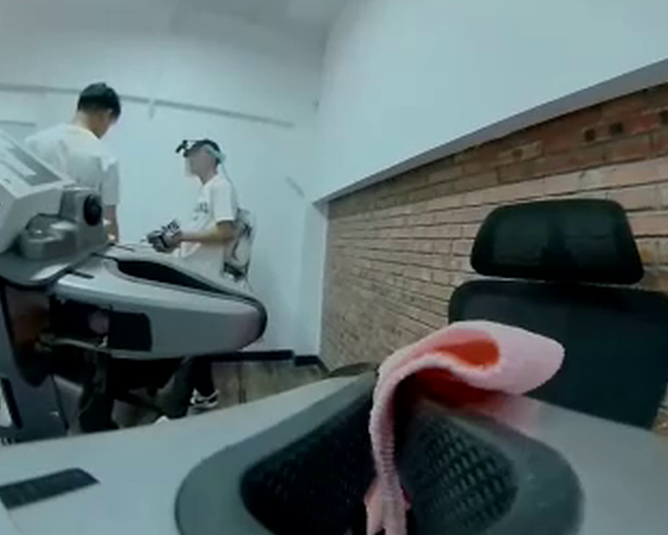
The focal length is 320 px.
is the point at 276,212 nearer to camera compared to the point at 444,1
Yes or no?
=> no
Depth estimate for the point at 393,76, please. Use metres. Number only.
=> 1.395
More than 0.27 m between the camera and the chair at 565,294? Yes or no?
=> yes
If I'm looking through this camera, how far away is the point at 257,175? Use metres. Number only.
=> 3.013
Between the point at 393,76 and the chair at 565,294, how far is it? Use metres. Number only.
=> 1.283
What depth does the camera see the point at 580,210 at? Use metres. Number only.
=> 0.544
Is the separation between the point at 569,156 and the camera under 1.5 m? Yes or no?
=> yes
Find the distance between the point at 291,169 and the camera. Use metres. Number only.
=> 3.090
